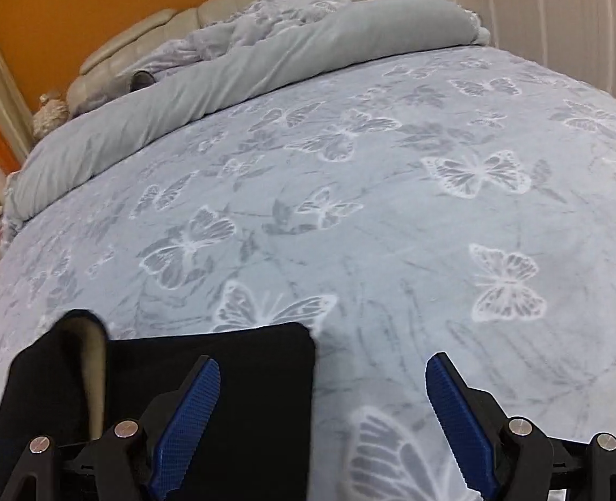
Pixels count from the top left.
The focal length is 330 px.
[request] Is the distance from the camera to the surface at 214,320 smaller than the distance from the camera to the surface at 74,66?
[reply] Yes
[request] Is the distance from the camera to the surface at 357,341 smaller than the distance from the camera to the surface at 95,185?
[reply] Yes
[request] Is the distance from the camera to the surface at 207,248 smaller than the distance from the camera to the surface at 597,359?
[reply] No
